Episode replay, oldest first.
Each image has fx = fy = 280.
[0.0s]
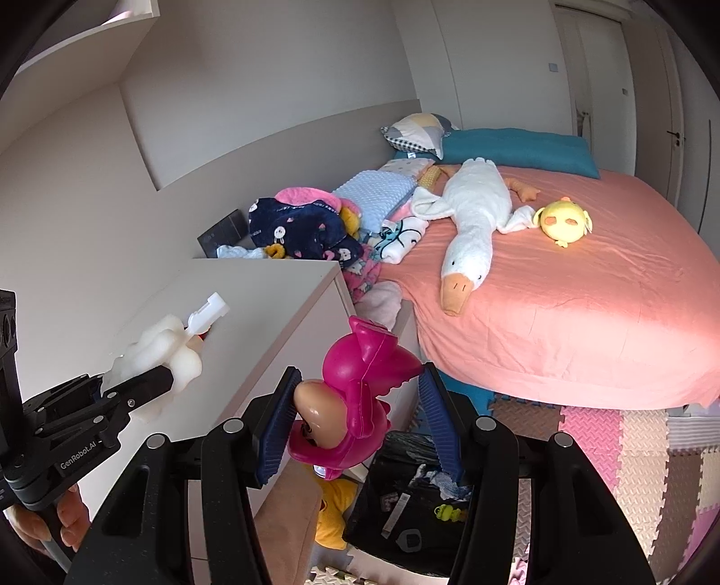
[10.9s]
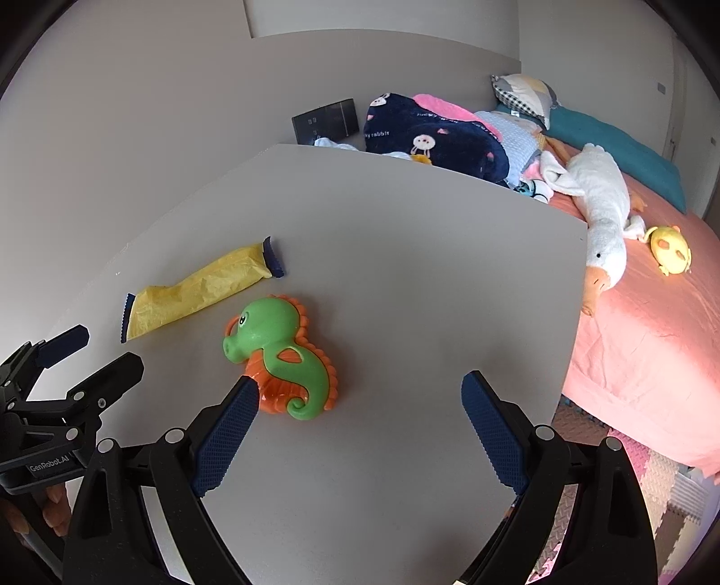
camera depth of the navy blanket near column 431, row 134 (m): 0.421
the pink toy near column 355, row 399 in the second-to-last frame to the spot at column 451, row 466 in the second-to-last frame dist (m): 0.041
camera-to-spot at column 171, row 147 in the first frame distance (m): 0.522
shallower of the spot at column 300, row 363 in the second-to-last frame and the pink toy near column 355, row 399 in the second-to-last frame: pink toy near column 355, row 399 in the second-to-last frame
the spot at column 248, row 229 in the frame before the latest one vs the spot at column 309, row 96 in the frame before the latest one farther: spot at column 309, row 96 in the frame before the latest one
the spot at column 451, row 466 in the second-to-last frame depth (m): 0.067
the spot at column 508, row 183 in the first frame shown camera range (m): 1.103
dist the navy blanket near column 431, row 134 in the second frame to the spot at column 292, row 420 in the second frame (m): 0.493
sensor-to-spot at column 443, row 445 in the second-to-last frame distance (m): 0.076
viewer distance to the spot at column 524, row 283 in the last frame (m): 0.168
